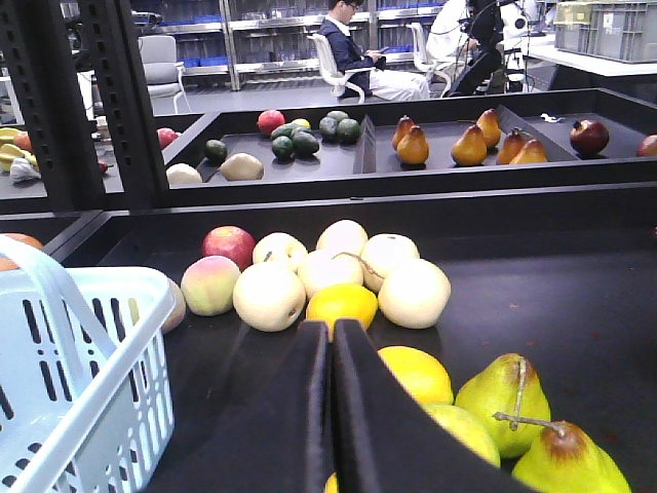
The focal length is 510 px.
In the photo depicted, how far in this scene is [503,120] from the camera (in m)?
1.423

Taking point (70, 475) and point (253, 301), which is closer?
point (70, 475)

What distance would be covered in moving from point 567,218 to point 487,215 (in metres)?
0.125

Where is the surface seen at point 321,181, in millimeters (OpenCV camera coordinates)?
(-8, -88, 900)

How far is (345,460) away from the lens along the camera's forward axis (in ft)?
0.280

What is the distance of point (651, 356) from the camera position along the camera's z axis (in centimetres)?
52.8

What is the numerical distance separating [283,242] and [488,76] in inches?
79.90

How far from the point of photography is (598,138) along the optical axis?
3.626ft

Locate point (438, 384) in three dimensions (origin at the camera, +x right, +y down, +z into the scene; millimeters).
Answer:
(97, 134, 443)

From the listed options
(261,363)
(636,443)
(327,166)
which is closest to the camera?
(636,443)

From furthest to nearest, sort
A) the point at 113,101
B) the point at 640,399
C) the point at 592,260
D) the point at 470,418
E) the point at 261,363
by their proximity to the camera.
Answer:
the point at 113,101
the point at 592,260
the point at 261,363
the point at 640,399
the point at 470,418

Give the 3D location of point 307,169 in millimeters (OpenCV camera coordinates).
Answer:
(-45, -144, 1203)

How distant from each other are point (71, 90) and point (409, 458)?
91.5cm

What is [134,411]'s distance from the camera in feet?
1.249

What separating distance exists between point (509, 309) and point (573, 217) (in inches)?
10.65

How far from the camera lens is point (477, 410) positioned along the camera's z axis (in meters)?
0.408

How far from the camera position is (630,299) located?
627 millimetres

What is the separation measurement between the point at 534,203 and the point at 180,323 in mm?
554

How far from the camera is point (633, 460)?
414 millimetres

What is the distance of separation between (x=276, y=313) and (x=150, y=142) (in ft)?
1.398

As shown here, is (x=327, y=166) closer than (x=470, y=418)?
No

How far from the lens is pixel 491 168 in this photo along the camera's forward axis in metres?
0.896

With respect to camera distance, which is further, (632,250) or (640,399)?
(632,250)
